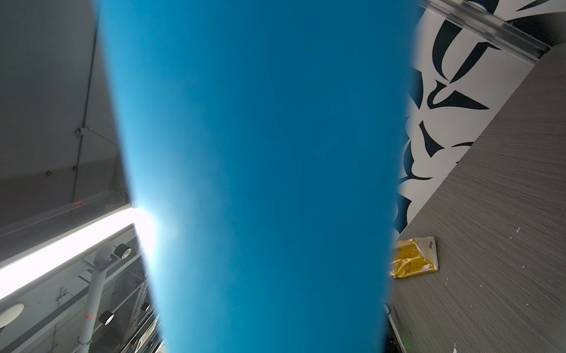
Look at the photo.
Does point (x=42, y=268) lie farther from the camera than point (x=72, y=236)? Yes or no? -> No
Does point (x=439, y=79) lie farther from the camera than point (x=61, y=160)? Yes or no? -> No
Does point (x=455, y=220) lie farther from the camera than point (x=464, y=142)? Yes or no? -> No
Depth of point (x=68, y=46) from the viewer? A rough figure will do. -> Roughly 1900 mm
